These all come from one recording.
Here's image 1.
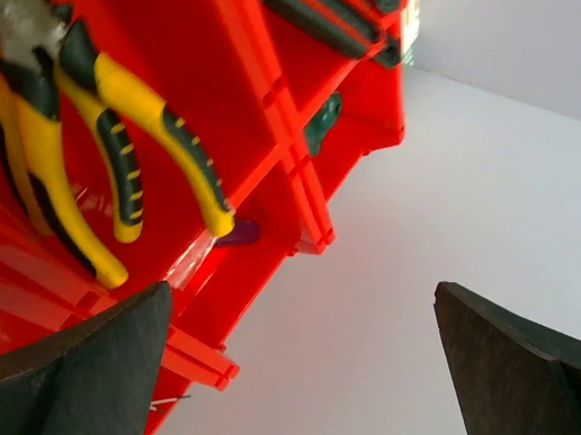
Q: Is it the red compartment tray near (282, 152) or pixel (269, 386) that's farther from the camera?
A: pixel (269, 386)
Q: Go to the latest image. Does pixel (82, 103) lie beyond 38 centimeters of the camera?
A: nope
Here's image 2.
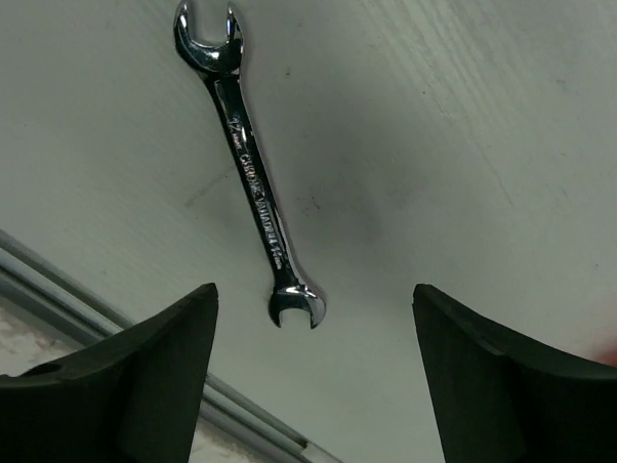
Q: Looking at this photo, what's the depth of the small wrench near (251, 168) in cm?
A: 15.9
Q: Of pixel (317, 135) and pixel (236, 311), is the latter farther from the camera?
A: yep
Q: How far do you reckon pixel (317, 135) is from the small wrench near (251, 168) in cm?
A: 2.9
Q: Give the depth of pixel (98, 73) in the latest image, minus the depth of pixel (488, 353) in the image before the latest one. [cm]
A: 4.0
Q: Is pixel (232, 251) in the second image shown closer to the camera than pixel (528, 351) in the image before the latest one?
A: nope
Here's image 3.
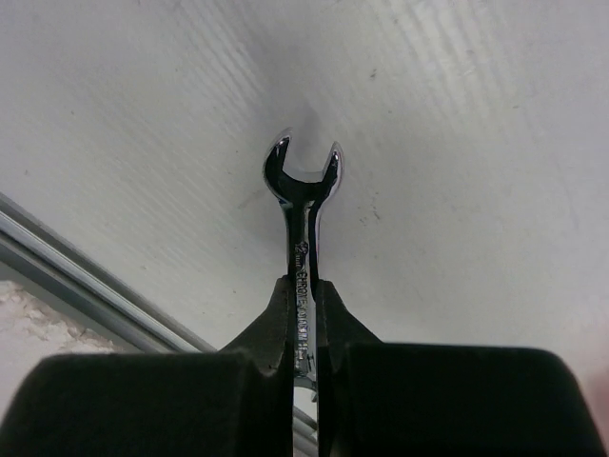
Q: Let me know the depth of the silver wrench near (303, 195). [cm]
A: 12.6
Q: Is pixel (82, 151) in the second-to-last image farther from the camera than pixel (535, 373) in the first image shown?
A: yep
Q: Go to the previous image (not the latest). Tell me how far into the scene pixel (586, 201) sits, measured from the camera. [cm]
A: 16.9
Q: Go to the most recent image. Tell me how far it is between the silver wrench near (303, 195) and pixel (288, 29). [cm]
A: 5.1
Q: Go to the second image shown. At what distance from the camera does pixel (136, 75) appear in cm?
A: 14.4
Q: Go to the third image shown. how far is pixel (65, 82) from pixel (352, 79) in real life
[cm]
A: 9.4
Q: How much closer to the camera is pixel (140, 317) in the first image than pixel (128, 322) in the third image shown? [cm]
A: 6.9
